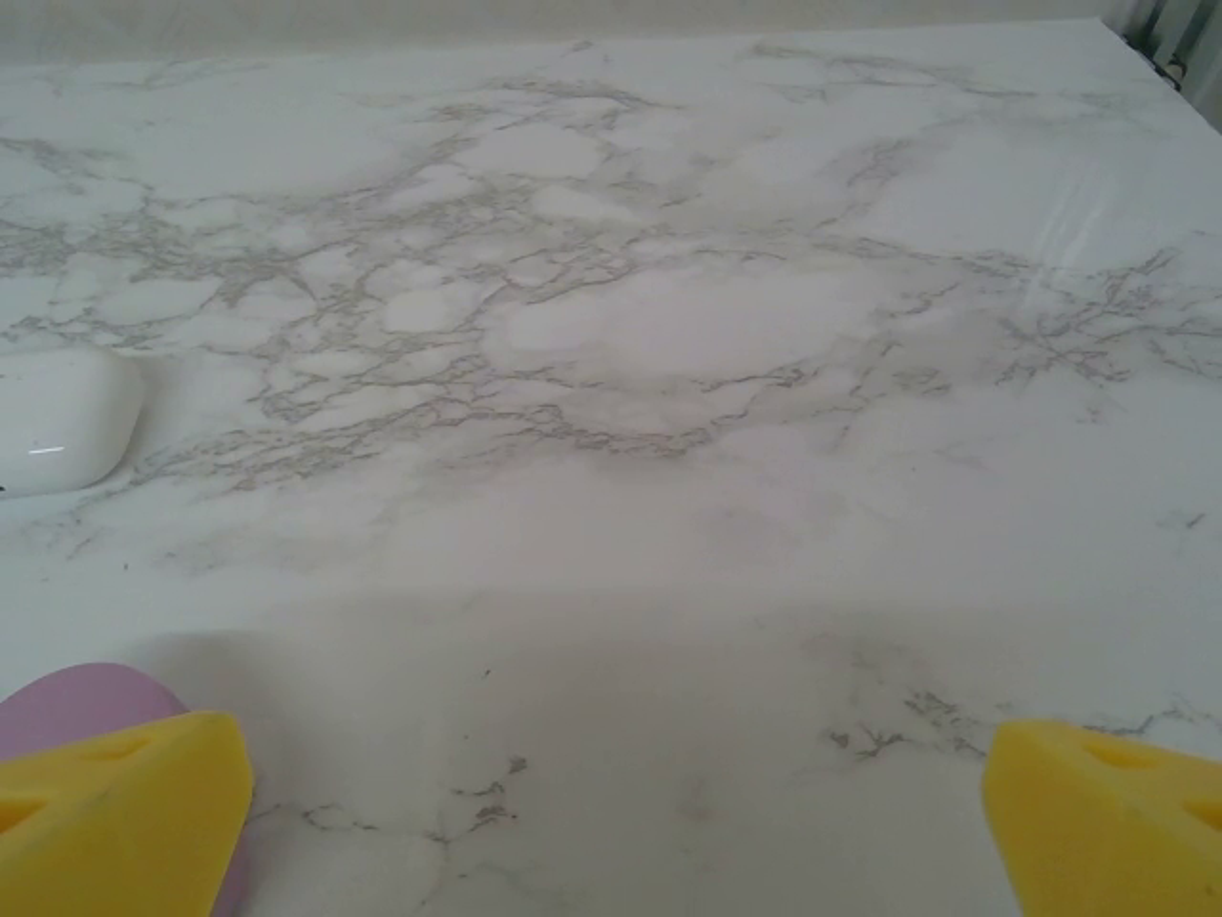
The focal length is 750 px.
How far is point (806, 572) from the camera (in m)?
0.180
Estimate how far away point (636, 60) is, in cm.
35.4
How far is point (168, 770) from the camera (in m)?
0.079
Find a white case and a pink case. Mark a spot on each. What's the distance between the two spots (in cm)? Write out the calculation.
White case: at (58, 421), depth ≈ 19.1 cm
Pink case: at (77, 703), depth ≈ 14.1 cm
Gap in the image plane ≈ 7.0 cm
Depth gap = 19.1 - 14.1 = 5.0 cm
Total distance = sqrt(gap in the image plane^2 + depth gap^2) = sqrt(7.0^2 + 5.0^2) = 8.6 cm
